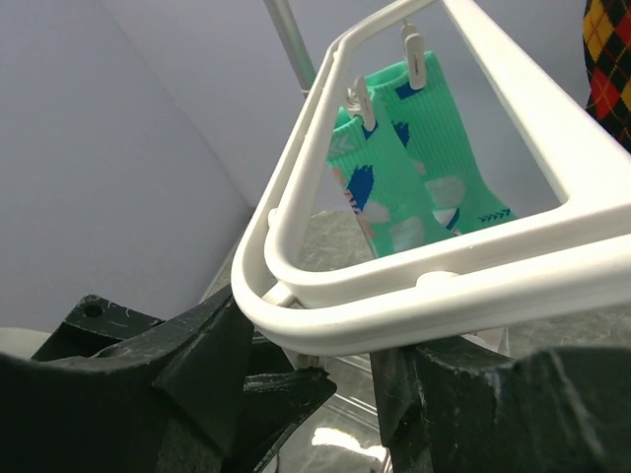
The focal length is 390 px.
**Question:** How far off is the surface at (29, 143) from the surface at (470, 82)?
**Answer:** Straight line: 650 millimeters.

**Question:** camera to the surface at (22, 244) distance pls
**Answer:** Roughly 582 millimeters from the viewpoint.

**Question:** Please tell me the depth of the surface at (470, 82) as seen from the camera.
**Answer:** It's roughly 510 millimeters from the lens.

